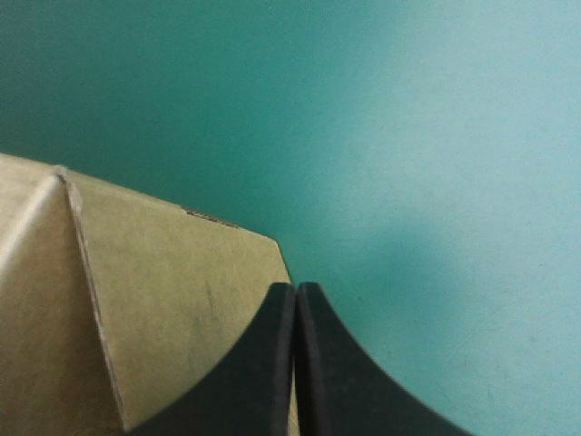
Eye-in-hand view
the surface at <453, 375> observed depth:
24.5 cm
nearer of the surface at <233, 354> and the surface at <23, 81>:
the surface at <233, 354>
3D dist the surface at <453, 375> to the surface at <233, 354>:
20.2 cm
the surface at <537, 422> observed depth:
23.3 cm
viewer distance to the surface at <312, 341>:
8.9 cm
the surface at <261, 342> z-depth:
8.7 cm
the surface at <230, 65> camera depth:
29.3 cm
straight-line distance the surface at <537, 422> to the surface at <312, 341>:
20.9 cm
